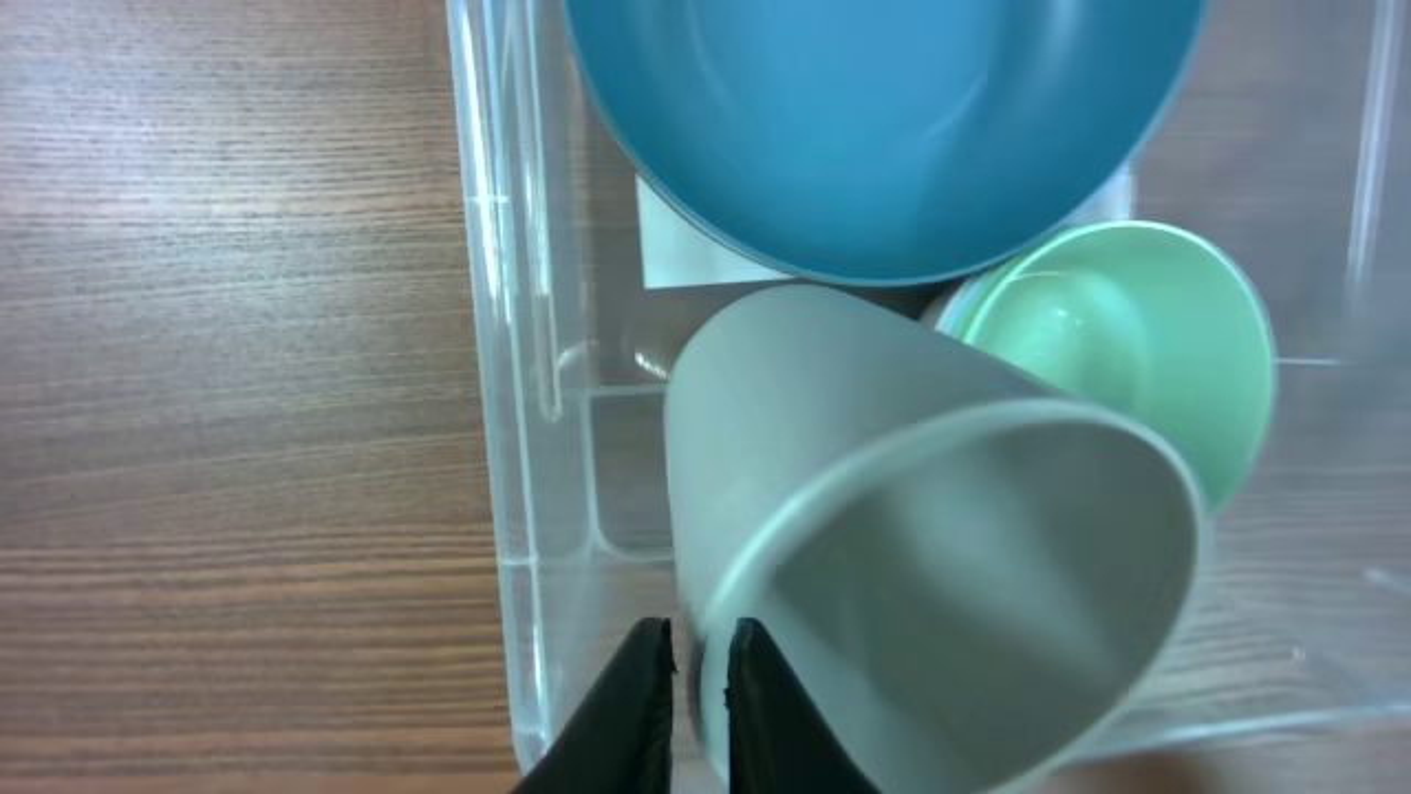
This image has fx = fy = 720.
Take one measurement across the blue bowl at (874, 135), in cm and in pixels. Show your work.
Actual size ≈ 17.2 cm
Edges: (620, 142), (1140, 142)
Size in pixels = 1140 - 620 = 520 px
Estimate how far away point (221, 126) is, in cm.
26.5
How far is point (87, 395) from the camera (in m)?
0.27
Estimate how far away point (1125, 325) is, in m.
0.28
